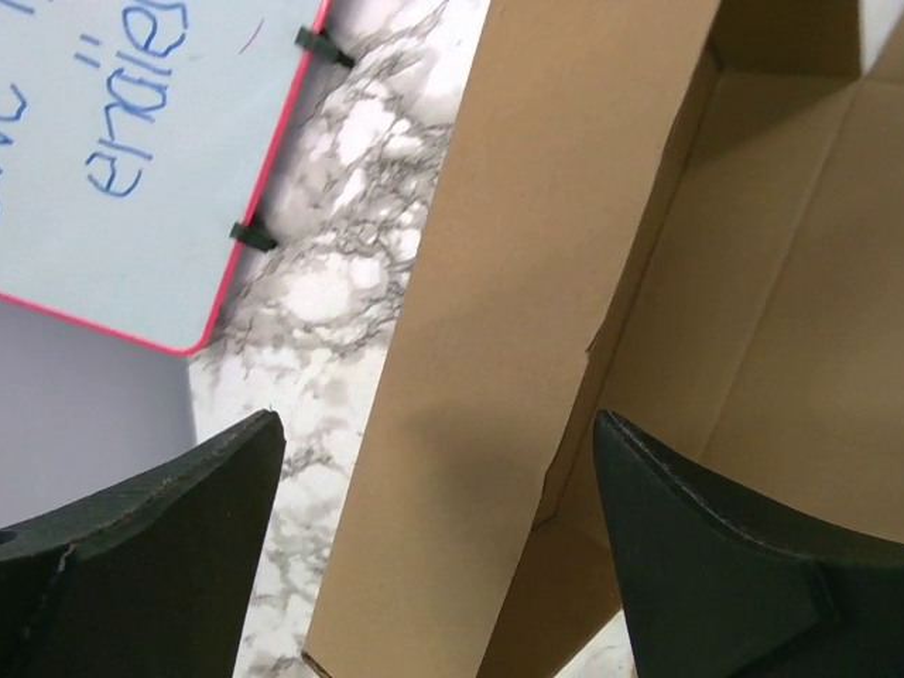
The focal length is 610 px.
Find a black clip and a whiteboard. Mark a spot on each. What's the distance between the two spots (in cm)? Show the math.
Black clip: pixel (312, 41), depth ≈ 42.4 cm
Whiteboard: pixel (75, 119), depth ≈ 43.2 cm
Offset across the image ≈ 17.9 cm
Depth offset = 43.2 - 42.4 = 0.8 cm
Total distance = √(offset across the image² + depth offset²) = √(17.9² + 0.8²) = 17.9 cm
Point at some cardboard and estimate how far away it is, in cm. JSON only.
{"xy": [740, 247], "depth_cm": 28.9}
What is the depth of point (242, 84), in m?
0.44
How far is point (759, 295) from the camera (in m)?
0.28
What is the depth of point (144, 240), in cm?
47.7
